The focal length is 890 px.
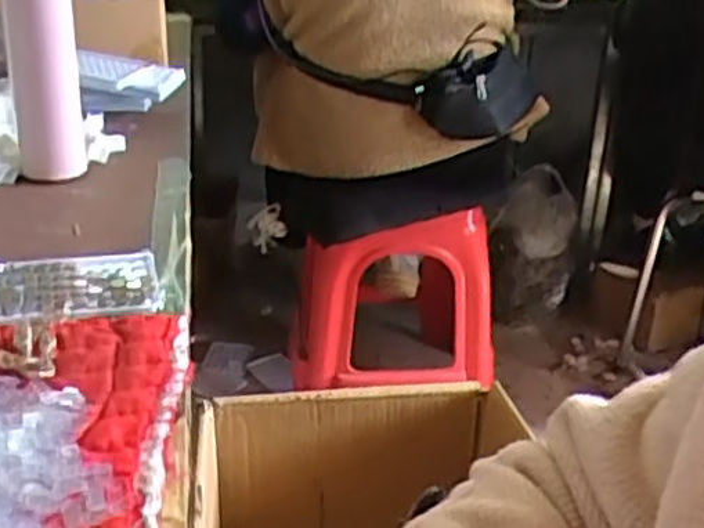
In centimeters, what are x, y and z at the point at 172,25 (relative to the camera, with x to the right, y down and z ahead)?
(-34.5, -45.8, 170.7)

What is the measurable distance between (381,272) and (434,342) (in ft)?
1.11

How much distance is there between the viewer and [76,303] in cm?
63.6

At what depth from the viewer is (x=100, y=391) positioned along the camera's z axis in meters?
0.54

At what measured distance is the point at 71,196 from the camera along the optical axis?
85.2 centimetres

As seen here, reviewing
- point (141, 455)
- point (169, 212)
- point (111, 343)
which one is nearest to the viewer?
point (141, 455)

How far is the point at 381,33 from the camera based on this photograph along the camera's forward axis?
4.496 ft

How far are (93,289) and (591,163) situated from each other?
5.300 ft

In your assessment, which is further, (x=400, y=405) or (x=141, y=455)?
(x=400, y=405)

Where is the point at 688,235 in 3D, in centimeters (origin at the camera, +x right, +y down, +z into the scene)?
(78.0, -6.6, 209.9)

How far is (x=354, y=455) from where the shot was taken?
99.3 cm

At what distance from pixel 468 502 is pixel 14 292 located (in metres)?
0.43

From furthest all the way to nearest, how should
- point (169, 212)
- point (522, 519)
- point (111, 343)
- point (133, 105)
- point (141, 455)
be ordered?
point (133, 105)
point (169, 212)
point (111, 343)
point (141, 455)
point (522, 519)

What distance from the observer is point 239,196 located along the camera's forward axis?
237.2 centimetres

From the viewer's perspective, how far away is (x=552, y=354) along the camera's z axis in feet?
6.84

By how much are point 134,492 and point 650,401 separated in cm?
26.6

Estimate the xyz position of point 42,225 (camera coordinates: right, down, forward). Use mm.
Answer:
(-283, -35, 808)

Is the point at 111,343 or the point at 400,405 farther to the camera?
the point at 400,405

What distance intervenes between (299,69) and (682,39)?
63.7 cm

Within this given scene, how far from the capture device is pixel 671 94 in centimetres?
156.0

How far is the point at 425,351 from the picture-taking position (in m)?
2.08

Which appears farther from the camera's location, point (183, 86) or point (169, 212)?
point (183, 86)

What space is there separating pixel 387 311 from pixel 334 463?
39.91 inches
